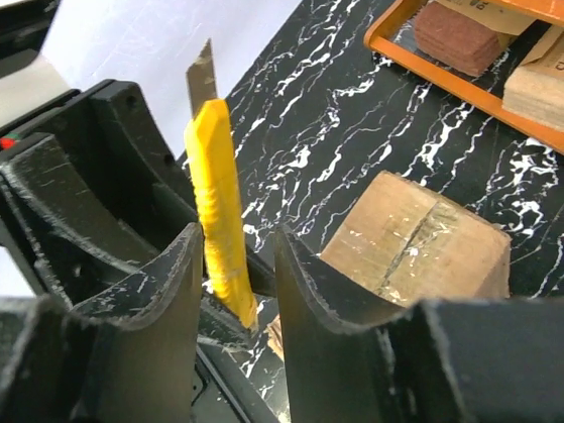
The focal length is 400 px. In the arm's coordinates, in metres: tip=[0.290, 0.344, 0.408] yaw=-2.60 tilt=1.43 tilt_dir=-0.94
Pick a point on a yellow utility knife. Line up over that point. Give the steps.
Yellow utility knife: at (208, 132)
Going straight down, the gripper lands at: (430, 354)
Error right in the image ≈ 0.008 m (as if seen from straight overhead; perspective puts the point's pixel left of the landing spot)
Error up in the image ≈ 0.025 m
Image right, in the arm's axes = (cos(yaw), sin(yaw)) = (cos(-2.60), sin(-2.60)) = (-0.857, -0.516)
Image up, in the arm's axes = (-sin(yaw), cos(yaw)) = (0.516, -0.857)
Move = error right × image right + error up × image up = 0.008 × (-0.857, -0.516) + 0.025 × (0.516, -0.857) = (0.006, -0.026) m
Goal = tip + move = (0.290, 0.344) + (0.006, -0.026) = (0.296, 0.318) m
Distance to move = √(0.006² + (-0.026)²) = 0.027 m
Lined up to begin with (within 0.02 m)? 0.027 ≥ 0.02, so no
